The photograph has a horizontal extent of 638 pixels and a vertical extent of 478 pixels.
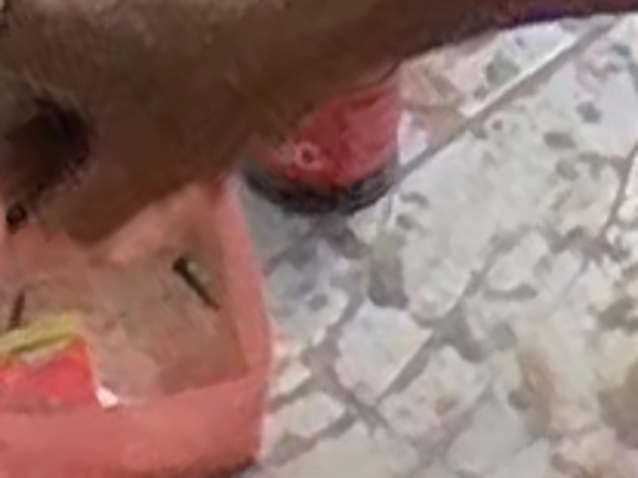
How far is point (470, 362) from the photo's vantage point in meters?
0.725

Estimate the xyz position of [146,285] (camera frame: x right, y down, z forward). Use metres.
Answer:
(-0.068, 0.018, 0.740)

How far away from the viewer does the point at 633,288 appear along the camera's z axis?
29.63 inches

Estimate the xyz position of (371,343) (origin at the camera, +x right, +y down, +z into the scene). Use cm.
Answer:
(2.1, 4.1, 73.1)

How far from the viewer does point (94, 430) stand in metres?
0.649

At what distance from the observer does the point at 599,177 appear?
2.624 feet

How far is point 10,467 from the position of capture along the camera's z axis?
0.646m

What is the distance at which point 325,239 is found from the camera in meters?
0.765

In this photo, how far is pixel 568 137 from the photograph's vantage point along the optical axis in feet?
2.689

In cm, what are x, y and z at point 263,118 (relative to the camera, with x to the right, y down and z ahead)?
(-1.5, -3.3, 51.1)

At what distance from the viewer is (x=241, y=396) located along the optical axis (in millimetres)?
665

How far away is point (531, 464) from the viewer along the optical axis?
69.4 cm
